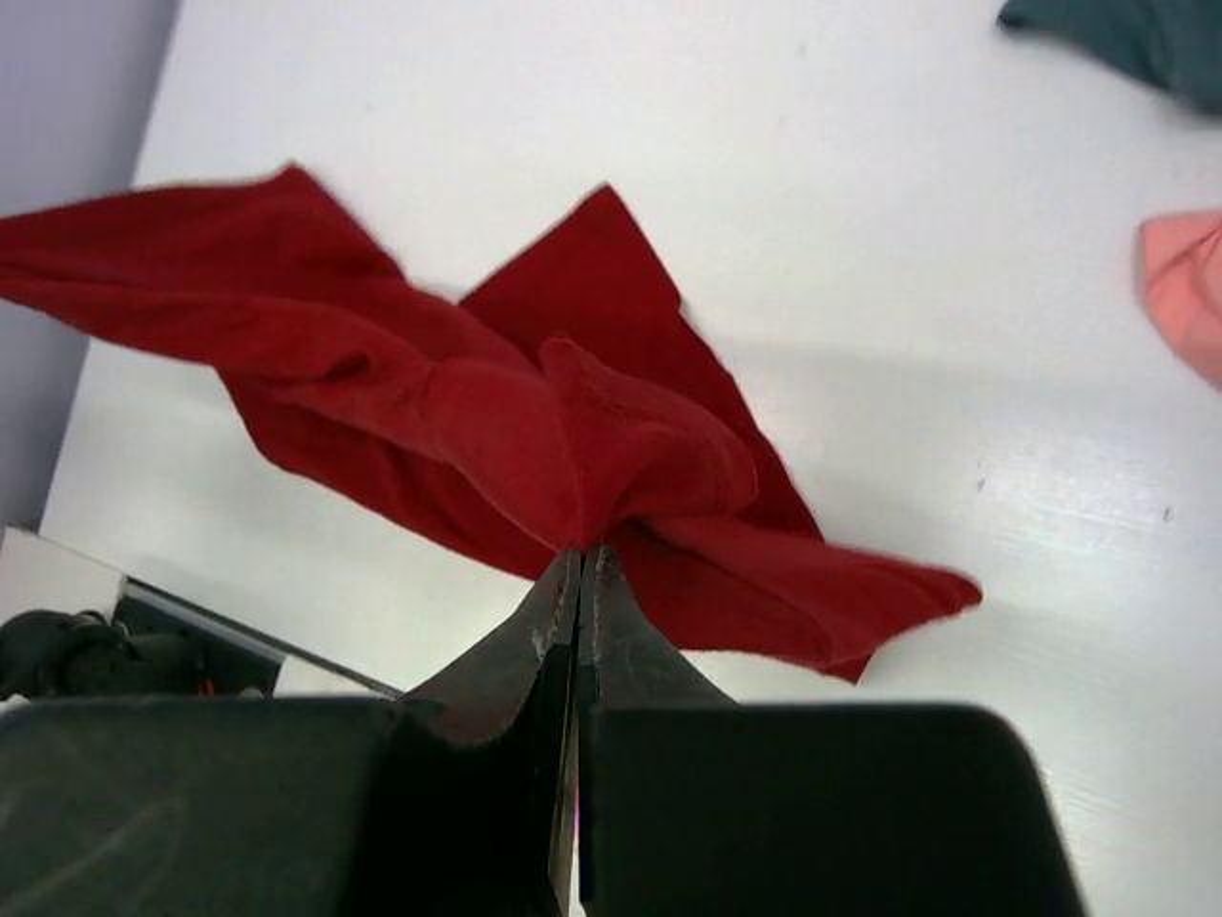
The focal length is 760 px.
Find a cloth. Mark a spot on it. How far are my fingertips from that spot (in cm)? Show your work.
Where the fingertips would meet: at (588, 562), depth ≈ 14.9 cm
Cloth: at (1180, 262), depth ≈ 39.2 cm
Forward = object depth - fingertip depth = 39.2 - 14.9 = 24.3 cm
Right of the fingertips ≈ 30.3 cm
Down from the fingertips ≈ -12.5 cm
Total distance = √(forward² + right² + down²) = √(24.3² + 30.3² + (-12.5)²) = 40.8 cm
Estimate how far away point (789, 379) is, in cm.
47.7
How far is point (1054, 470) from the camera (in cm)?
41.4
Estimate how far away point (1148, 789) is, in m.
0.381
